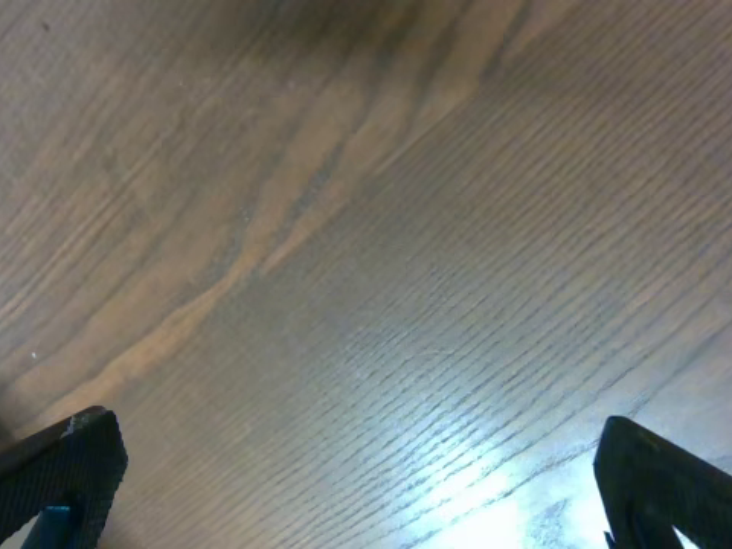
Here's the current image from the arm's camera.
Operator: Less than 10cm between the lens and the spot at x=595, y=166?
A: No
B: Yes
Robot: A: No
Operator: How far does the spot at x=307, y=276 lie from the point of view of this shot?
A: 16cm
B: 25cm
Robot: B: 25cm
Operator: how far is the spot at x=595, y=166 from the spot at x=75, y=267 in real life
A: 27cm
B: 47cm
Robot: A: 27cm
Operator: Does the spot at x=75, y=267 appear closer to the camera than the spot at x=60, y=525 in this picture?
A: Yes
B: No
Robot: B: No
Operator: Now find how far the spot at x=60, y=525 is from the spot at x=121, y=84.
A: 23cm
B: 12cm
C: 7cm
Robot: A: 23cm
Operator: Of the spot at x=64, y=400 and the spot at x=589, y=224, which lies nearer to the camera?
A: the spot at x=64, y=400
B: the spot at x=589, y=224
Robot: B: the spot at x=589, y=224
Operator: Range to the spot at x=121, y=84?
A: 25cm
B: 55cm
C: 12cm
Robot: A: 25cm
